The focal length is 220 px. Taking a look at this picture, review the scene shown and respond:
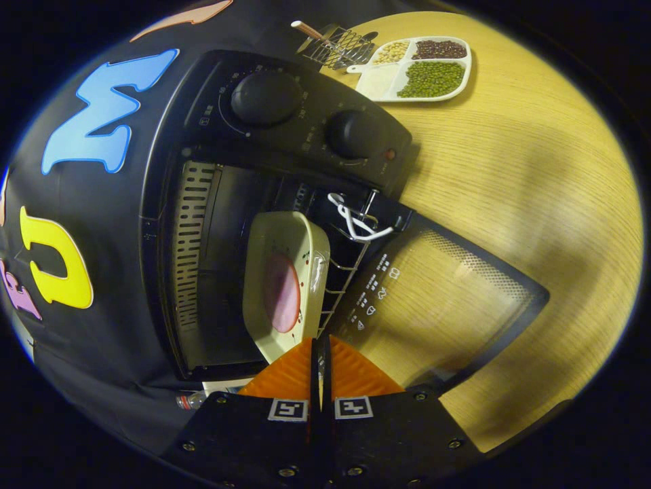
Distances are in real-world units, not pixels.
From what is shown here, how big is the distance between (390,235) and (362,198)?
43mm

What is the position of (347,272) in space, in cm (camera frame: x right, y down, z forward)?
(1.6, 2.2, 15.1)

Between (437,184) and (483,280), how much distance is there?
10.0 cm

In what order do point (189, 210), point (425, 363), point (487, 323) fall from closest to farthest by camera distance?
point (487, 323) → point (425, 363) → point (189, 210)

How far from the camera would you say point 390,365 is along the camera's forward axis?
0.503 feet

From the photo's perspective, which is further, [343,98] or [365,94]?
[365,94]

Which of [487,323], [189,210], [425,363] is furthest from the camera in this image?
[189,210]

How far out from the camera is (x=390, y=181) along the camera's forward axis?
0.17 metres

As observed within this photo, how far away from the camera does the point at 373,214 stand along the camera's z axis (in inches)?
6.20

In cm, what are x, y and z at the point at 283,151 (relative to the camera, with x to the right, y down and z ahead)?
(-2.3, -5.9, 11.0)

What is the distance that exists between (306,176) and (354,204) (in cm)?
4.9

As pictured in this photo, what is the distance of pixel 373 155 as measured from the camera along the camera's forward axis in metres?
0.13

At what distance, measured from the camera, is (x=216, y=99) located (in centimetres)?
7.3

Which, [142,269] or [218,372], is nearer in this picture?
[142,269]

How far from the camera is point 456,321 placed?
113 mm

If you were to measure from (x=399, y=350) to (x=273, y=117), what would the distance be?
19.8cm

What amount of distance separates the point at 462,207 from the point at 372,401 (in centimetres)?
15.6

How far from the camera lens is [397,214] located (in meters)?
0.14

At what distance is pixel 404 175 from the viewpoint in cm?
18.6

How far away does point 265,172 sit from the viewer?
0.380 feet

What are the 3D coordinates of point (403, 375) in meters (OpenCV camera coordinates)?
(0.067, 0.122, 0.141)

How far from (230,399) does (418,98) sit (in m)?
0.27

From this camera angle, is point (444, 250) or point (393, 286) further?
point (393, 286)
